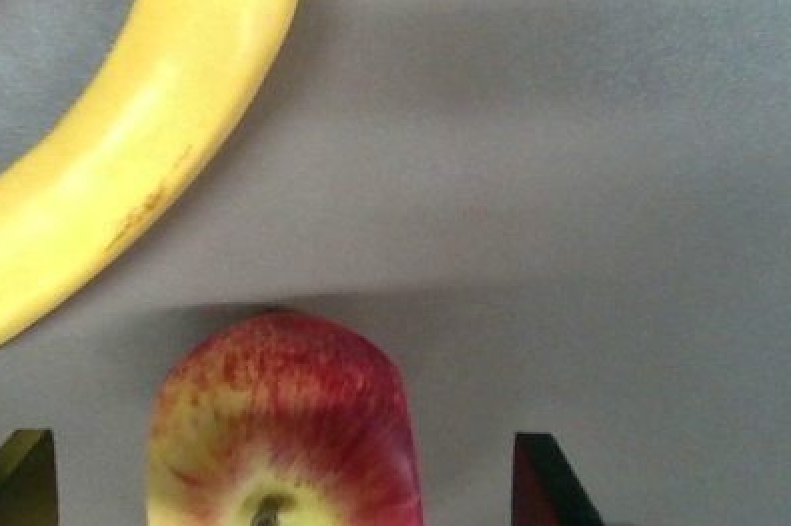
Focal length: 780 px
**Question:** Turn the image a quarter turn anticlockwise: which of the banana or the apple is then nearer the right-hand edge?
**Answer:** The apple

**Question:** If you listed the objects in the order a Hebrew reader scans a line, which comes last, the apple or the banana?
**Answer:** The banana

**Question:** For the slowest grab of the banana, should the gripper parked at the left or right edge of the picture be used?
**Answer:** Right

